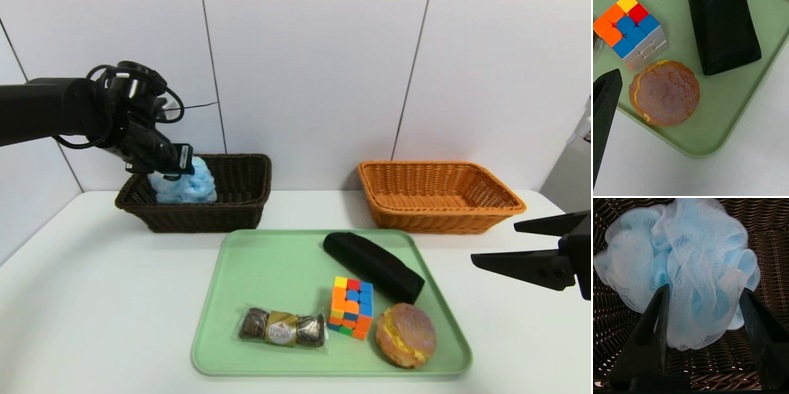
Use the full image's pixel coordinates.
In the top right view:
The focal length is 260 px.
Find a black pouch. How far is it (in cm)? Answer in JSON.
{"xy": [719, 6], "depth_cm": 29.4}
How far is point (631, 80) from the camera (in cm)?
32.2
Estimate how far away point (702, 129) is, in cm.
30.4
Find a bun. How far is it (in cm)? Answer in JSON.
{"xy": [664, 93], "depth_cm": 25.6}
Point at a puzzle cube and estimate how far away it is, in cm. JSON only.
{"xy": [631, 28], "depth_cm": 27.7}
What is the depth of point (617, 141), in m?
0.309
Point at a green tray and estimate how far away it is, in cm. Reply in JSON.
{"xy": [727, 118], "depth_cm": 30.5}
